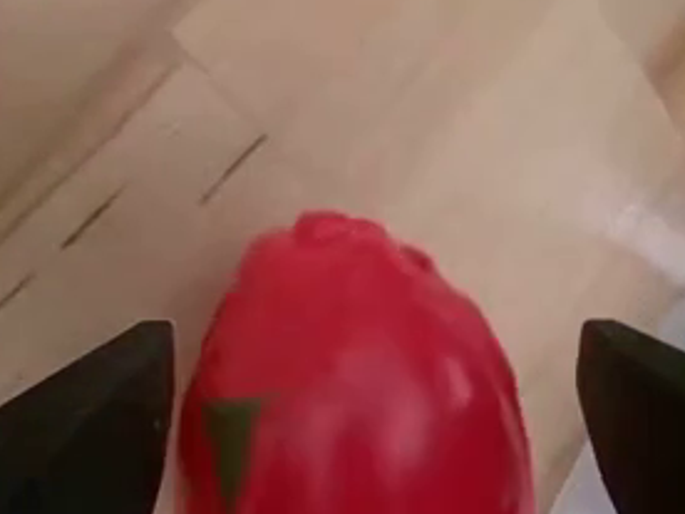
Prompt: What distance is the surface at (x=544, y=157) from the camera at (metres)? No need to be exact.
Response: 0.15m, roughly.

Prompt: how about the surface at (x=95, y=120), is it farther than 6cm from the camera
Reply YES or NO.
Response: YES

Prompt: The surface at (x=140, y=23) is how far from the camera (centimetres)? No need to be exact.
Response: The surface at (x=140, y=23) sits about 11cm away.

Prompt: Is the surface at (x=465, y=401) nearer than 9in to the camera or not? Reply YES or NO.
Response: YES

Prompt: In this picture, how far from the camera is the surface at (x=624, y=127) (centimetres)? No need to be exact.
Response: Looks like 16cm.

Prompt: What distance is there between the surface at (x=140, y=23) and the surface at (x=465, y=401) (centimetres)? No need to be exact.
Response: About 7cm, straight-line.

